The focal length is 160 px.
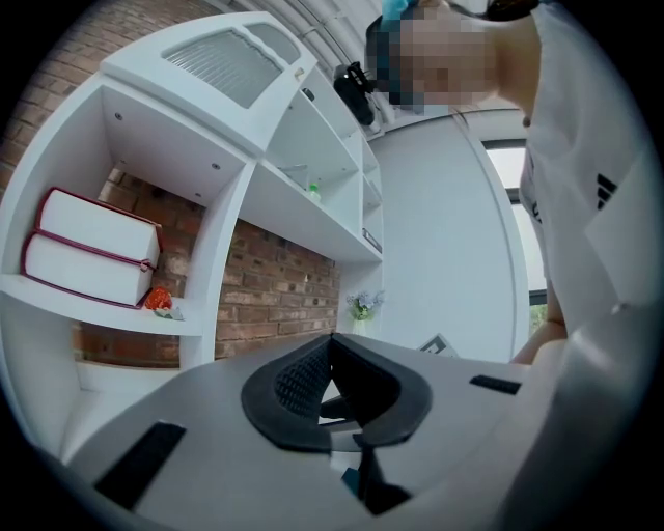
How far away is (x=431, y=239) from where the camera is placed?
2.820ft

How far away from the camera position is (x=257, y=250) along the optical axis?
54.2 cm

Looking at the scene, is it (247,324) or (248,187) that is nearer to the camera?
(248,187)

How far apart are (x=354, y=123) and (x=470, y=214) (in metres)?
0.87

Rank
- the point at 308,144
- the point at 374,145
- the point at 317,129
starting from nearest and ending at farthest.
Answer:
the point at 317,129
the point at 308,144
the point at 374,145

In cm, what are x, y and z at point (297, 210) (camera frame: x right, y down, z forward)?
(-7.9, -12.3, 36.6)

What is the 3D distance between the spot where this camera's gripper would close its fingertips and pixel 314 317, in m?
0.72

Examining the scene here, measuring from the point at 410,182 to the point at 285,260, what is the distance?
42.77 inches

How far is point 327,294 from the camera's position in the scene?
882mm

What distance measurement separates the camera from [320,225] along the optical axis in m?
0.44

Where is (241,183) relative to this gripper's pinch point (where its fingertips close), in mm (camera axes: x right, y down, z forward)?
(-136, -166, 86)

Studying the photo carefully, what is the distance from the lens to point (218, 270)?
0.554 ft

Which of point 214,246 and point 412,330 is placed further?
point 412,330

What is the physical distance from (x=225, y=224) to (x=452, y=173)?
1.40 m

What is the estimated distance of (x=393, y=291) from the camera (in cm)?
83.8

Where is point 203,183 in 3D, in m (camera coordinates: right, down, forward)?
(-0.244, -0.151, 0.237)

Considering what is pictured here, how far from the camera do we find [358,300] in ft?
2.23

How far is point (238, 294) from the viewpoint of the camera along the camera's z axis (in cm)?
46.9

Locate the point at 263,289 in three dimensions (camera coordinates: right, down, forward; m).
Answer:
(-0.247, 0.109, 0.550)

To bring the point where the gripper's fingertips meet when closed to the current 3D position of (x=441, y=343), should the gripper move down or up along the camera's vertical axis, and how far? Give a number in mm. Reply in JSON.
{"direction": "down", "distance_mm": 35}

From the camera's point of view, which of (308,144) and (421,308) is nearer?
(308,144)

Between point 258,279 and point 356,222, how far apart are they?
0.41m

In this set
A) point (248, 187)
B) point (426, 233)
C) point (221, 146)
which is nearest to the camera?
point (221, 146)

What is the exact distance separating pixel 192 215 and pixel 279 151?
39.6cm

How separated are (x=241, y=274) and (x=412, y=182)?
49.74 inches

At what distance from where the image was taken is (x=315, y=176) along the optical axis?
26.23 inches

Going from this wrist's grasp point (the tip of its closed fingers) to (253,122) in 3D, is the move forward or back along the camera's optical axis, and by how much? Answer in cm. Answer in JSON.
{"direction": "forward", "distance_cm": 7.4}
